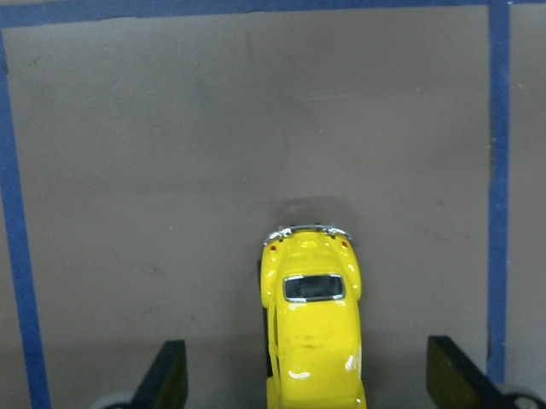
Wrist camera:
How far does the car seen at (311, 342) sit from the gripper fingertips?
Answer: about 5 mm
